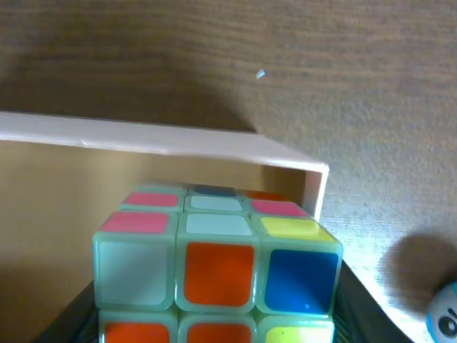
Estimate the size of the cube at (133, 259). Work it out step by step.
Real span ≈ 2.5 cm
Endpoints: (130, 309), (136, 211)
Span in pixels = sqrt((136 - 130)^2 + (309 - 211)^2) = 98 px
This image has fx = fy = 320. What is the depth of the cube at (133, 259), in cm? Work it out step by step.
Distance from the camera = focal length * real span / span in pixels = 320 * 2.5 / 98 = 8.2 cm
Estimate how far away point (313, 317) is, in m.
0.077
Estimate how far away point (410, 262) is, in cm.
22.6
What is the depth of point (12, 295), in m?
0.229
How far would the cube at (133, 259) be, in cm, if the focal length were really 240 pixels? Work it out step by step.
Distance from the camera = focal length * real span / span in pixels = 240 * 2.5 / 98 = 6.1 cm
